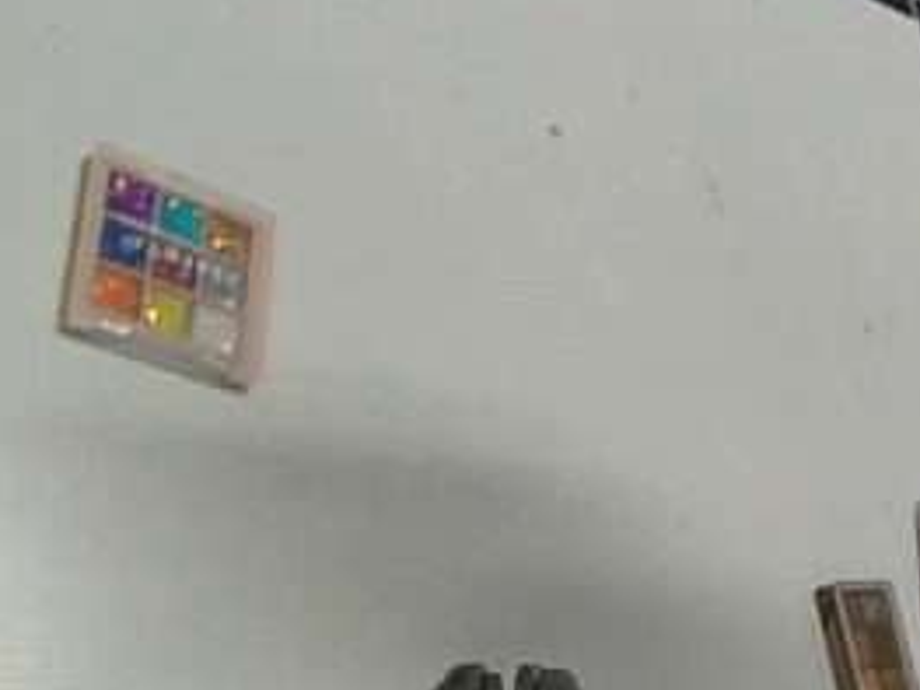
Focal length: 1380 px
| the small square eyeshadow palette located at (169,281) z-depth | 48.3 cm |
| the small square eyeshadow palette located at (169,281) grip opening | 7.2 cm |
